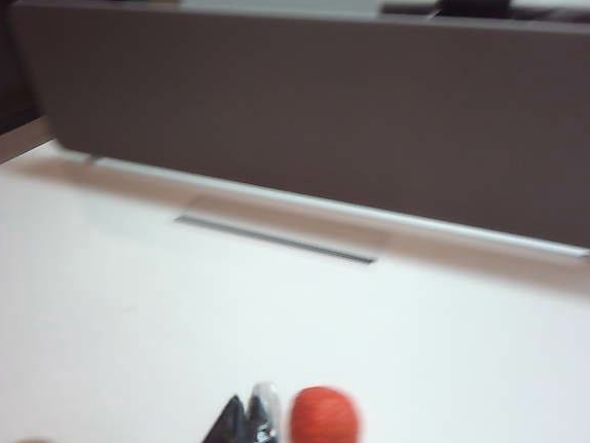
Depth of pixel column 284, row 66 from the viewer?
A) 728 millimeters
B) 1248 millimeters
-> A)
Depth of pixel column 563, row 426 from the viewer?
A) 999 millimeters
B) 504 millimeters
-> B)
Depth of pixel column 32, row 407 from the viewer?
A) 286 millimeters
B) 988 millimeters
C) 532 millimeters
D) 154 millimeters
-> C)
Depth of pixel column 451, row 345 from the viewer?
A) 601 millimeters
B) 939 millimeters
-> A)
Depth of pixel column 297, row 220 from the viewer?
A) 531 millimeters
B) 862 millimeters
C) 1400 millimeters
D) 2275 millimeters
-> B)
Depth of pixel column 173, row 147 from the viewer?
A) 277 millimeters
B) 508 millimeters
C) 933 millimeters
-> C)
